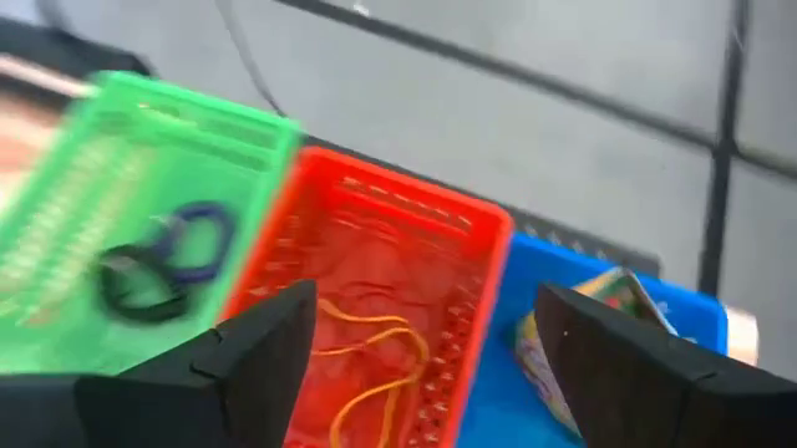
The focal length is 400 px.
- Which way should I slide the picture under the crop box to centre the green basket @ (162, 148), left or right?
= right
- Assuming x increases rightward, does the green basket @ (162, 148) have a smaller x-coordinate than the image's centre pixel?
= yes
